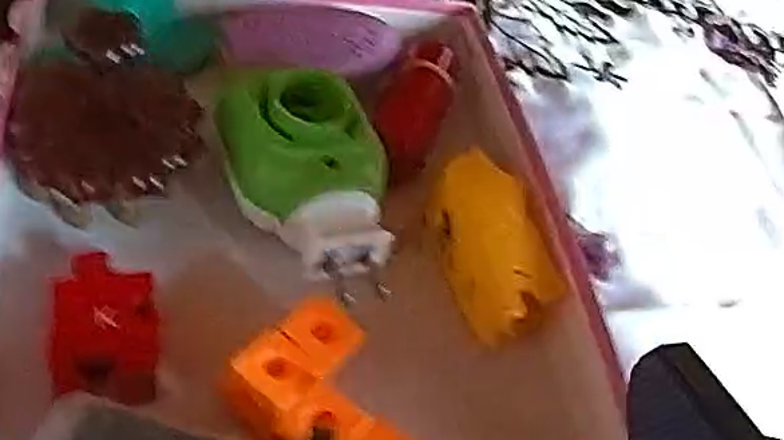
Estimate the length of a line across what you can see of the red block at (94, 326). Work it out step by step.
Real size ≈ 3.2 cm
Endpoints: (50, 322), (160, 333)
Size in pixels = √((160 − 50)² + (333 − 322)²) = 111 px
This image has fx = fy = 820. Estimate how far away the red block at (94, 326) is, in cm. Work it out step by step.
Distance = focal length × real size ÷ size in pixels = 820 × 3.2 ÷ 111 = 23.6 cm
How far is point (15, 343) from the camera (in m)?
0.23
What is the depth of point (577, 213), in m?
0.32
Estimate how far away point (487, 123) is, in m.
0.32
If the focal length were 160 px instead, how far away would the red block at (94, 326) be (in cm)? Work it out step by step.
Distance = focal length × real size ÷ size in pixels = 160 × 3.2 ÷ 111 = 4.6 cm
